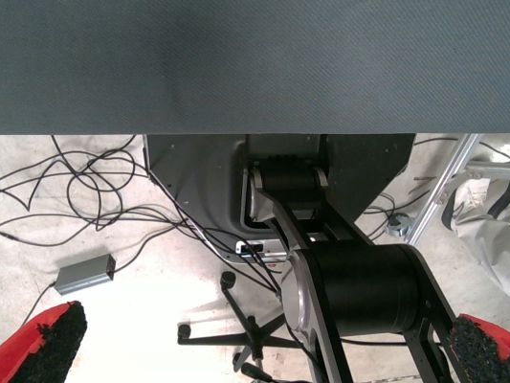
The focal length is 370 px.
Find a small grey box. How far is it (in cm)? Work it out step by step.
Pixel: (93, 272)
Endpoints: (55, 283), (115, 265)
Apparent size = sqrt((115 - 55)^2 + (283 - 265)^2) = 63 px
Real size: about 22.3 cm
Distance = focal length * real size / apparent size = 370 * 22.3 / 63 = 131.0 cm
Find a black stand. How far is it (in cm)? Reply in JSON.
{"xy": [255, 337], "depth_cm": 158.1}
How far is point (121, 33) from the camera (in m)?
0.13
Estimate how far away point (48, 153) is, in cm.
108.5
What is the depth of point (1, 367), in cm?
6.7
